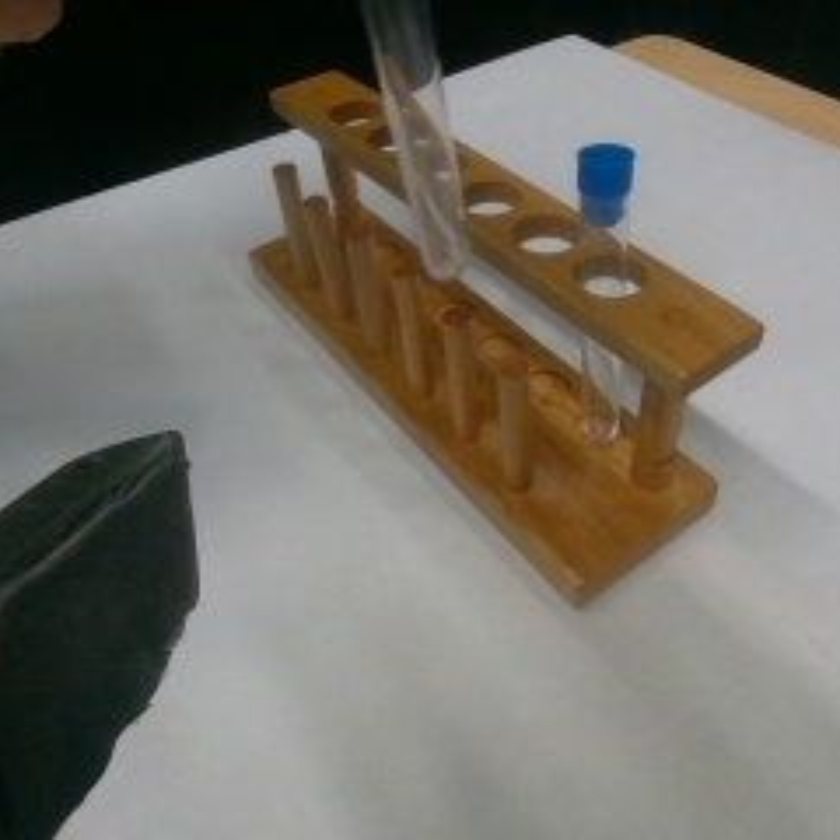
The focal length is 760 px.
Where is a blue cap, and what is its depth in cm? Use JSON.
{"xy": [607, 159], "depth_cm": 21.1}
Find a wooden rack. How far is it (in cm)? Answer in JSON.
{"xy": [586, 498], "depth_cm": 26.4}
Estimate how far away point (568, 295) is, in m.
0.23
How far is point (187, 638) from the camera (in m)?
0.25
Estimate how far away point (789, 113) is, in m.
0.53
